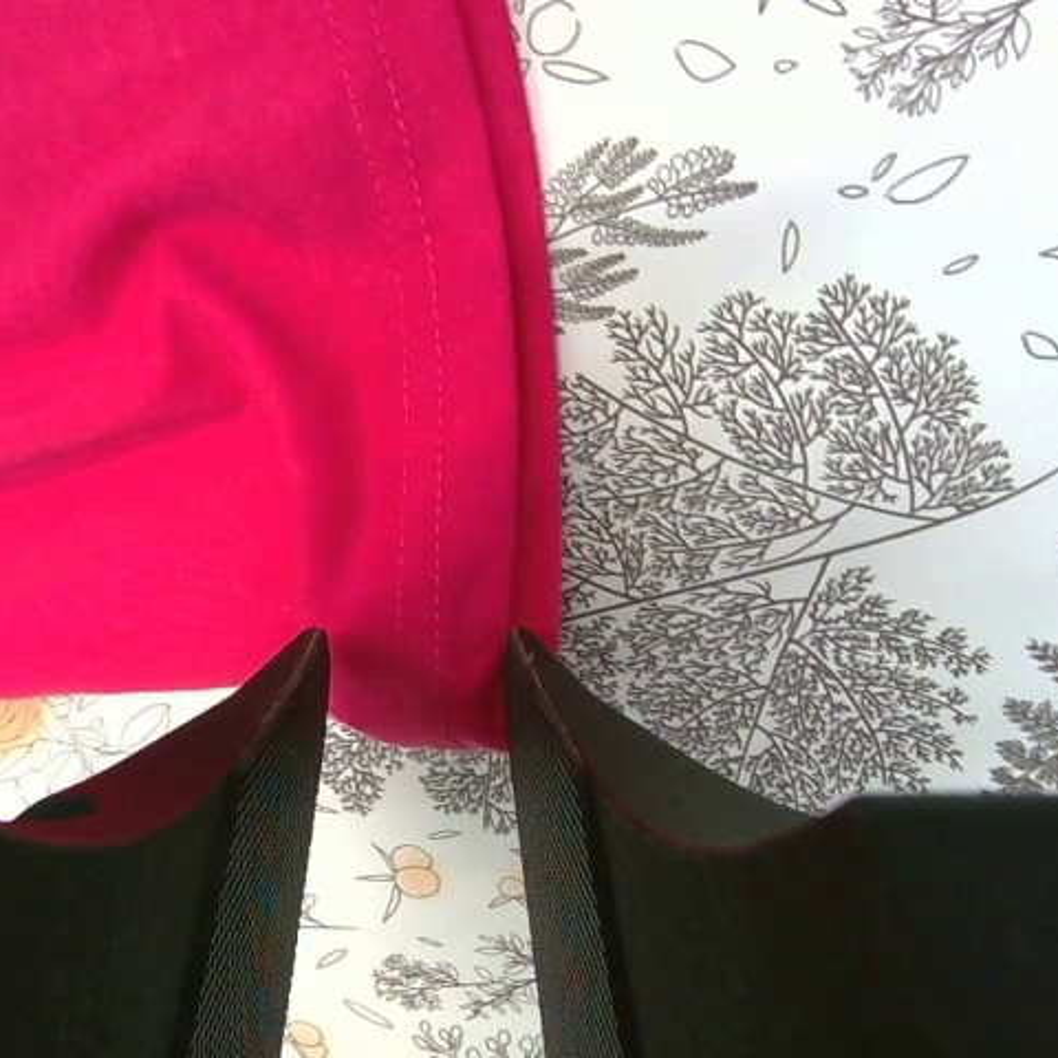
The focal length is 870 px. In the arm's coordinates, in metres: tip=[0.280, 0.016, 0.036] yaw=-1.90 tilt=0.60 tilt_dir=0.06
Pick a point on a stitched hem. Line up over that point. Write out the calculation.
Stitched hem: pixel (422, 331)
Spot straight below the gripper: (435, 615)
Offset right in the picture ≈ -0.005 m
Offset up in the picture ≈ 0.051 m
Picture right, in the arm's axes = (cos(yaw), sin(yaw)) = (cos(-1.90), sin(-1.90)) = (-0.323, -0.946)
Picture up, in the arm's axes = (-sin(yaw), cos(yaw)) = (0.946, -0.323)
Move = offset right · picture right + offset up · picture up = -0.005 · (-0.323, -0.946) + 0.051 · (0.946, -0.323) = (0.050, -0.012) m
Goal = tip + move = (0.280, 0.016) + (0.050, -0.012) = (0.330, 0.004) m
Length of the move = √(0.050² + (-0.012)²) = 0.051 m
Lined up already (within 0.02 m)? 0.051 ≥ 0.02, so no
